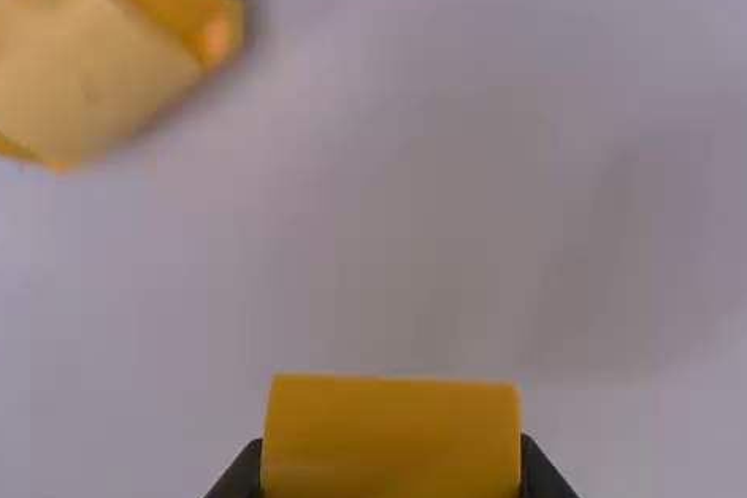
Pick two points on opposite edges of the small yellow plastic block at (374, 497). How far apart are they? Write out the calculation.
Real size ≈ 3.1 cm
Edges: (264, 497), (516, 497)
Size in the image = 516 - 264 = 252 px
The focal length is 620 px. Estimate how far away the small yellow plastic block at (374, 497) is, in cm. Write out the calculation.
Depth = focal length × real size / size in the image = 620 × 3.1 / 252 = 7.6 cm
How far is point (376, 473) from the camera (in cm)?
7.5
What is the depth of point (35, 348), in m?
0.162
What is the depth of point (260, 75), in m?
0.136
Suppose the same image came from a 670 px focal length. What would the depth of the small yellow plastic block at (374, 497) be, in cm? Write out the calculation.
Depth = focal length × real size / size in the image = 670 × 3.1 / 252 = 8.2 cm
